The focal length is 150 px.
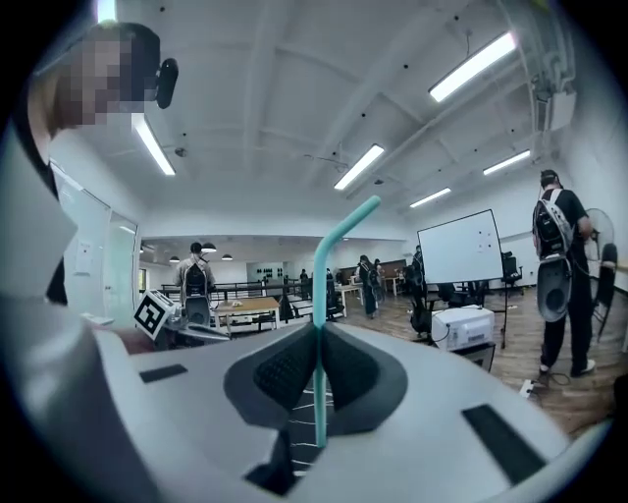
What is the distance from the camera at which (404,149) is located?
2.523m

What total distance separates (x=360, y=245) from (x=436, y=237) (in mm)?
3624

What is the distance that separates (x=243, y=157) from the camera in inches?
108.87

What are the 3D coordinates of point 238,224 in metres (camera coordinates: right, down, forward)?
(-1.819, -0.578, 3.090)

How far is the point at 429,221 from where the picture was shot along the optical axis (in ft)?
14.444

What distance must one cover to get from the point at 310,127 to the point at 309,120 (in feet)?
0.489

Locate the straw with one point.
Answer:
[318, 383]

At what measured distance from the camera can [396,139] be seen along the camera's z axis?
2.394 metres

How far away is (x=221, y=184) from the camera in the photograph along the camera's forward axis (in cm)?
309.5

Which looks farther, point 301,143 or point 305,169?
point 305,169

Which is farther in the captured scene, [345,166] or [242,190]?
[242,190]

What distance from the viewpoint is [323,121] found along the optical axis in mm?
2200

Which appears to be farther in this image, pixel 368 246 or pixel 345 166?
pixel 368 246

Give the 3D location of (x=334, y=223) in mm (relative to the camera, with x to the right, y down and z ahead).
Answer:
(413, -730, 4024)

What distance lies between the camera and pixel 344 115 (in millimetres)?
1961

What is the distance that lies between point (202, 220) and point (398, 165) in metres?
4.783

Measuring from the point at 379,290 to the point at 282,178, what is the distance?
392.2cm

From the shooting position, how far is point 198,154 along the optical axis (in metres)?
2.398
